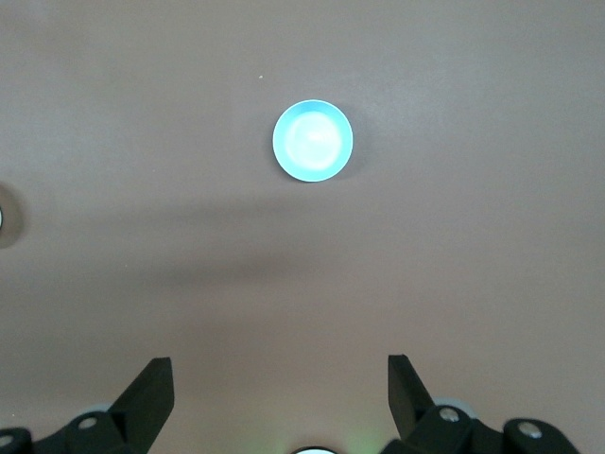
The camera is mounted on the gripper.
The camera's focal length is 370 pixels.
Depth of the spot at (387, 226) from the viewer? [millimetres] A rough figure will do. 611
Where in the image can you see the blue bowl? If it isn't there, say "unknown". (314, 139)
Is the spot at (202, 24) more distant from the camera than 700 millimetres? No
